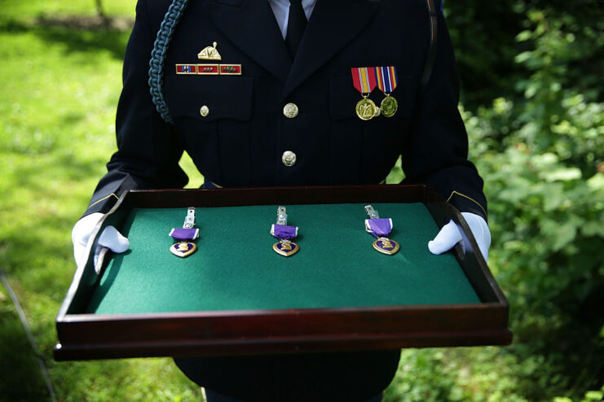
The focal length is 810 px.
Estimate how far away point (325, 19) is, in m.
1.180
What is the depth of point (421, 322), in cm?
91.3
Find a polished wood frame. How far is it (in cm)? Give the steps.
Position in the image: (283, 322)
Endpoints: (61, 306), (498, 286)
Size in pixels = √((498 − 61)² + (306 − 286)²) = 437 px
True size ≈ 49.3 cm
Depth = focal length × true size / size in pixels = 810 × 49.3 / 437 = 91.4 cm
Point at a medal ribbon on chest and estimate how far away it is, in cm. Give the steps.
Position in the image: (365, 89)
Endpoints: (363, 67), (368, 120)
Size in pixels = √((368 − 363)² + (120 − 67)²) = 53 px
True size ≈ 8.0 cm
Depth = focal length × true size / size in pixels = 810 × 8.0 / 53 = 122.3 cm
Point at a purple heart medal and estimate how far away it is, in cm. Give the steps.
Position in the image: (381, 232)
Endpoints: (367, 205), (391, 255)
Size in pixels = √((391 − 367)² + (255 − 205)²) = 55 px
True size ≈ 7.3 cm
Depth = focal length × true size / size in pixels = 810 × 7.3 / 55 = 107.5 cm
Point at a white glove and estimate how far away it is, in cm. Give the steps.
Position in the image: (456, 235)
Endpoints: (428, 242), (488, 229)
Size in pixels = √((488 − 428)² + (242 − 229)²) = 61 px
True size ≈ 7.9 cm
Depth = focal length × true size / size in pixels = 810 × 7.9 / 61 = 104.9 cm
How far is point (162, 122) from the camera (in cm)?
126.3
